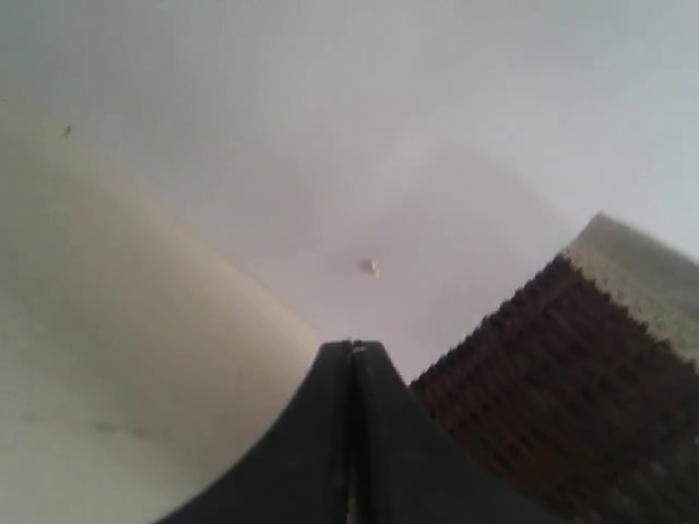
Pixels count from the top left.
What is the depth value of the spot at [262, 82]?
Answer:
614 mm
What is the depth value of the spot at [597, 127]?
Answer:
631 mm
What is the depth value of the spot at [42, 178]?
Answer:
520 mm
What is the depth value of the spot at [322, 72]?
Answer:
611 mm
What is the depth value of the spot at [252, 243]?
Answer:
684 mm
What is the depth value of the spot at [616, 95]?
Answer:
619 mm
